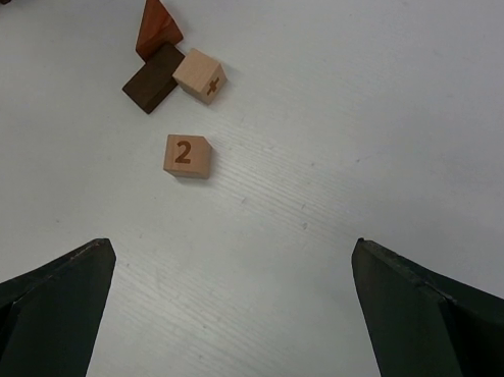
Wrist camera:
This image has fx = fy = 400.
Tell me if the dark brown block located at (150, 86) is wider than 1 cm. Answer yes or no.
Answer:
Yes
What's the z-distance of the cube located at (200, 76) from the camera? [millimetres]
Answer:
324 mm
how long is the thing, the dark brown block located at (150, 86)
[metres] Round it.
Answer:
0.06 m
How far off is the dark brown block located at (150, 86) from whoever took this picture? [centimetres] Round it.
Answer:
35 cm
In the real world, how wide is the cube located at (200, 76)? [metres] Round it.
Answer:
0.04 m
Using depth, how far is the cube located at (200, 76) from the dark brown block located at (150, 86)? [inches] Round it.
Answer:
2 in
